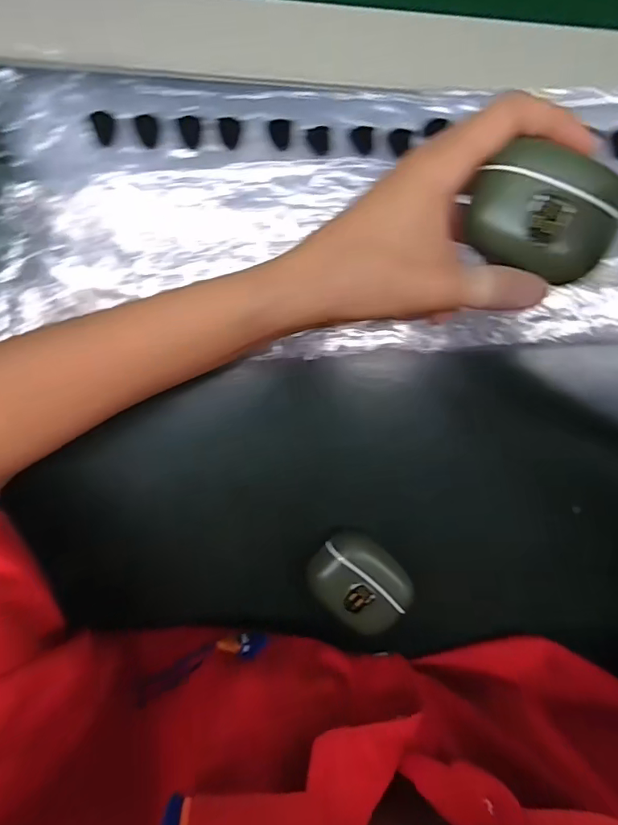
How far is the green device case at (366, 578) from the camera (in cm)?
27.7
